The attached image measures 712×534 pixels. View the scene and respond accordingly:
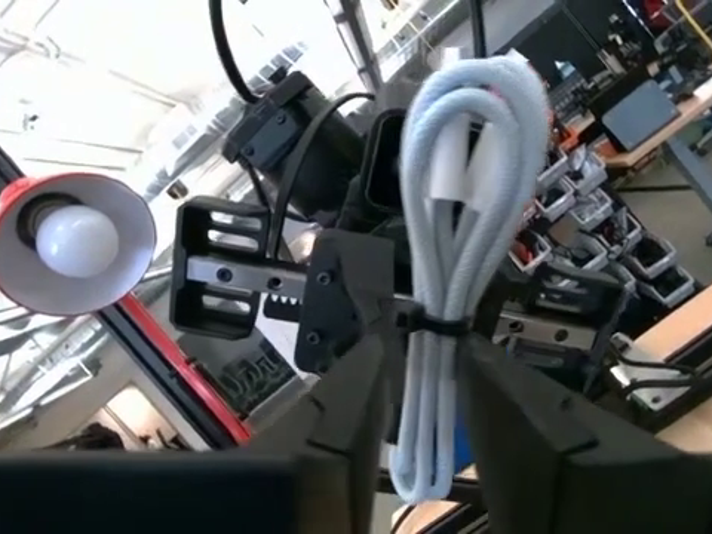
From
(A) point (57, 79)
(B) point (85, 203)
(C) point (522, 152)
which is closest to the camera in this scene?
(C) point (522, 152)

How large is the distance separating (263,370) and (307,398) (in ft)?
14.618

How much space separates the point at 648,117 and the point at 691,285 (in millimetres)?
718

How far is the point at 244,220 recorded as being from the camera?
20.8cm

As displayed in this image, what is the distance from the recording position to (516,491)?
7.2 cm

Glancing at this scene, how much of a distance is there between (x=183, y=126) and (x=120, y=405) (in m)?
2.419

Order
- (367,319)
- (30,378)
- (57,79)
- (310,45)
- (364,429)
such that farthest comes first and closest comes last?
(30,378), (310,45), (57,79), (367,319), (364,429)

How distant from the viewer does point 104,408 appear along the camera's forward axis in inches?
164.48

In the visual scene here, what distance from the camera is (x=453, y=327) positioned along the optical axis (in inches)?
4.18

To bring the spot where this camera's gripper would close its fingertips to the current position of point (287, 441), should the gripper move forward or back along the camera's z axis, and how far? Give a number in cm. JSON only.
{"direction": "back", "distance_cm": 4.8}

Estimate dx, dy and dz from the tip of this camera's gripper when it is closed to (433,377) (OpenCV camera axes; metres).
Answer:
(0.004, 0.006, 0.002)

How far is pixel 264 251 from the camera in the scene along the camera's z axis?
0.209 meters

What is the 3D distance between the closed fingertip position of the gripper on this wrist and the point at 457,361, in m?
0.009

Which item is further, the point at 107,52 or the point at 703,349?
the point at 107,52

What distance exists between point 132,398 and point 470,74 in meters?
4.690

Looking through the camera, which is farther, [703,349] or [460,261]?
[703,349]

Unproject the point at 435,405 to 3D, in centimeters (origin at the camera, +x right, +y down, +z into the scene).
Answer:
(1.9, 3.3, 11.3)

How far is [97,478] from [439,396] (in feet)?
0.285

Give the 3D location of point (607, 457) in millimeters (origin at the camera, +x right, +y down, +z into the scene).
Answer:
(29, 22, 55)

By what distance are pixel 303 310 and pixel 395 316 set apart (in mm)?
50

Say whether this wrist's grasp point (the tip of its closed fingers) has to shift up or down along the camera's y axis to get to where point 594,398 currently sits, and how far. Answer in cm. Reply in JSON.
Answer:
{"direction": "down", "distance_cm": 13.2}

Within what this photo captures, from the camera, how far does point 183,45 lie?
10.625 feet

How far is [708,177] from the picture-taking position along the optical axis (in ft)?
6.987

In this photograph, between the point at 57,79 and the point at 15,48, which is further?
the point at 57,79

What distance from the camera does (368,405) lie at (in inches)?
2.86

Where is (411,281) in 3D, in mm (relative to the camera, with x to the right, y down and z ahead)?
(23, 6, 199)

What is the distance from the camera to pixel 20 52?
2.542 metres
